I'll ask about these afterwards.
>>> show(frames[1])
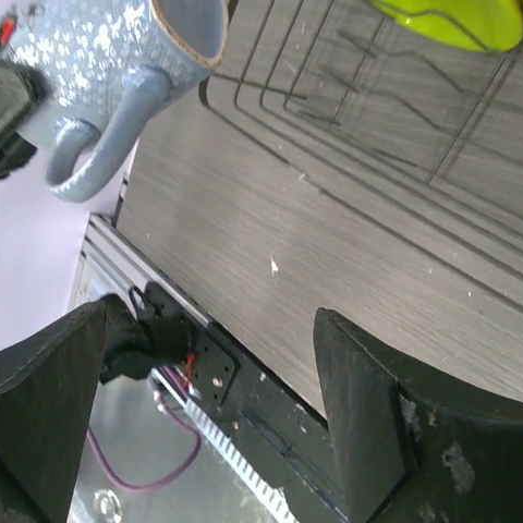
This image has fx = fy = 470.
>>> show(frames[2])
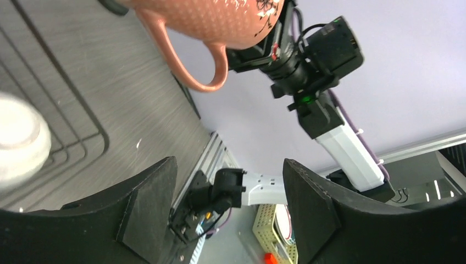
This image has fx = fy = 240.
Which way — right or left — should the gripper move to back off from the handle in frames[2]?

Right.

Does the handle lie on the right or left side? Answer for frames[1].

Left.

